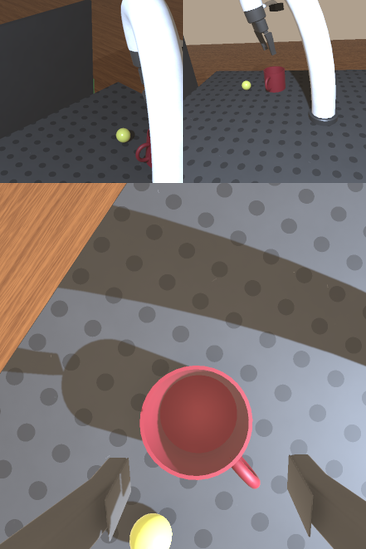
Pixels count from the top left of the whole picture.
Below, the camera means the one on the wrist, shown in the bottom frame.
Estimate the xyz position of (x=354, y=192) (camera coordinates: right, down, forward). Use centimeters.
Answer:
(20.4, -20.6, 30.5)

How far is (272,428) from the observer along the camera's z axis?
289mm

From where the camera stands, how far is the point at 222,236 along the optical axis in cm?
31.3

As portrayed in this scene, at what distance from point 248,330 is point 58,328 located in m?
0.209

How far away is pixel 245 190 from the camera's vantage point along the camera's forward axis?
316 mm

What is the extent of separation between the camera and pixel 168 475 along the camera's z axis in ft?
0.966

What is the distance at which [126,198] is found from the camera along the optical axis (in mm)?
327

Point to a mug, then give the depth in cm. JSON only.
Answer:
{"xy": [197, 424], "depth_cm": 29.2}

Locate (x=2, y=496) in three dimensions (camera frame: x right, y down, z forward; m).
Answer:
(-0.184, 0.134, 0.307)

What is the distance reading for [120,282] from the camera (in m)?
0.318

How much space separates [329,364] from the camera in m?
0.290

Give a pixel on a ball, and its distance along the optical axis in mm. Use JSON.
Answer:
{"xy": [150, 537], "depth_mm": 254}

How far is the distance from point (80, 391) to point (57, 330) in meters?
0.073

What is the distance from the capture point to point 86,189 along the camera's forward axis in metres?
1.200
